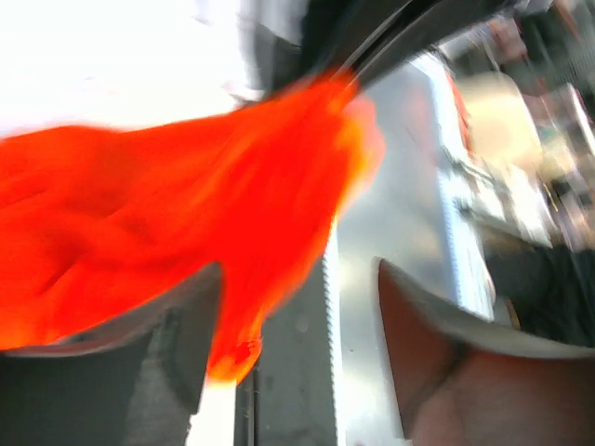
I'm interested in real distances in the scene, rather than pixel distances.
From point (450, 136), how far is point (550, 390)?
91.5 centimetres

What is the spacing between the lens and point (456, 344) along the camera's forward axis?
7.2 centimetres

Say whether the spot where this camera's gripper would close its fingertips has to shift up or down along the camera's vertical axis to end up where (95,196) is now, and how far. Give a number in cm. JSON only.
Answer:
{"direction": "up", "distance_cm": 4.3}

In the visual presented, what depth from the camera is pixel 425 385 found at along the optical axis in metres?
0.091

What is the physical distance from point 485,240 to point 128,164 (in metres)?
0.806

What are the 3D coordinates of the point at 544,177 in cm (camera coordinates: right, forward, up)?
(81.5, 121.8, 15.7)

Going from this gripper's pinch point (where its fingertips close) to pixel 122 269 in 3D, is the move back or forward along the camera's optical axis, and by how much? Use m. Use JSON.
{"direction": "forward", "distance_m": 0.140}

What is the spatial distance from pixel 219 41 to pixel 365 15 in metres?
0.404

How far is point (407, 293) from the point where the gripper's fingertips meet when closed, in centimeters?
5.4

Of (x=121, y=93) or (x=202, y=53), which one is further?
(x=202, y=53)

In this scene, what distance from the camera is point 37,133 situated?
1.058 feet

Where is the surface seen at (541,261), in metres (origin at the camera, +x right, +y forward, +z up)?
(0.672, 1.017, -0.105)

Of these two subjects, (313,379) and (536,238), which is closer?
(313,379)

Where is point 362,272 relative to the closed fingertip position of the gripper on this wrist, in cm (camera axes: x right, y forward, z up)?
(9.2, 40.6, -5.5)

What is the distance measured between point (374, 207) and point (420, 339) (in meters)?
0.532

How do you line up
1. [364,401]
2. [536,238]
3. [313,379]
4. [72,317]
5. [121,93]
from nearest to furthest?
1. [72,317]
2. [121,93]
3. [313,379]
4. [364,401]
5. [536,238]

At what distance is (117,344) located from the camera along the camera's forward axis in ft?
0.232

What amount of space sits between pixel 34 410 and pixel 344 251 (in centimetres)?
50.2

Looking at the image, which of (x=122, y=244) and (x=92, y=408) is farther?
(x=122, y=244)

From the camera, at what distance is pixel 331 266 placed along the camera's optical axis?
519mm

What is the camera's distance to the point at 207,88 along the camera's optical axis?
46.4cm

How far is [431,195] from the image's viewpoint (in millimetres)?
747

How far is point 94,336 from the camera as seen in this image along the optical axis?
7.8 centimetres

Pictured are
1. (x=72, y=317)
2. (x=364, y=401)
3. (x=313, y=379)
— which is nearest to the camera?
(x=72, y=317)

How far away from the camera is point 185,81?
17.57 inches

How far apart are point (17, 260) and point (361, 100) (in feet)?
1.881

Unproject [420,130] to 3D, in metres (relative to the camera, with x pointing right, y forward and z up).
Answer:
(0.256, 0.789, 0.203)
